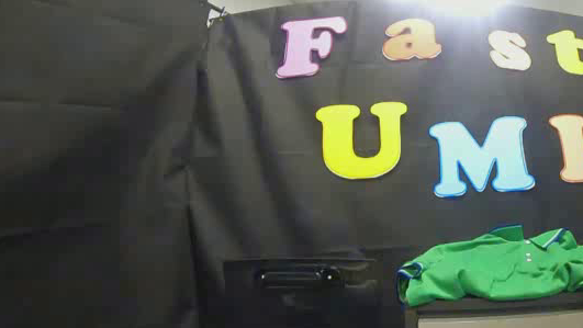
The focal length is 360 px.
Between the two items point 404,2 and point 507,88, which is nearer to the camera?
point 507,88

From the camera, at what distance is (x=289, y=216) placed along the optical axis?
48.39 inches

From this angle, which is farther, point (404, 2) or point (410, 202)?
point (404, 2)

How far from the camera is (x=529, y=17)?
119.5 centimetres

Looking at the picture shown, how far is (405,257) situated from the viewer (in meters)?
1.118

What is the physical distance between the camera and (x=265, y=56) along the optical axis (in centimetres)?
136.8

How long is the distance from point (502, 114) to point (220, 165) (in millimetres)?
1010

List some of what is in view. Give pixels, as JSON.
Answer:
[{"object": "green polo shirt", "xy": [526, 267]}]

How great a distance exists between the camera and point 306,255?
1191mm

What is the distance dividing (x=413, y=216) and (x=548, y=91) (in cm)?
76.1

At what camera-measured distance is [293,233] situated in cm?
121.4

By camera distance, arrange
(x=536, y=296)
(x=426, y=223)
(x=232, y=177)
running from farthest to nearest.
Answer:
(x=232, y=177), (x=426, y=223), (x=536, y=296)

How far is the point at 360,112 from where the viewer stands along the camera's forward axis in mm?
1285

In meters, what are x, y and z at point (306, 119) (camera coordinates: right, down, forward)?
(0.048, -0.185, 1.309)

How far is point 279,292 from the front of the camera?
0.721 meters

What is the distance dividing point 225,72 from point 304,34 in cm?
34.6

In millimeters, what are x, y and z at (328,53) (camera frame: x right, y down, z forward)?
(107, -493, 1353)

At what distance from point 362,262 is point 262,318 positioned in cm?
27.7
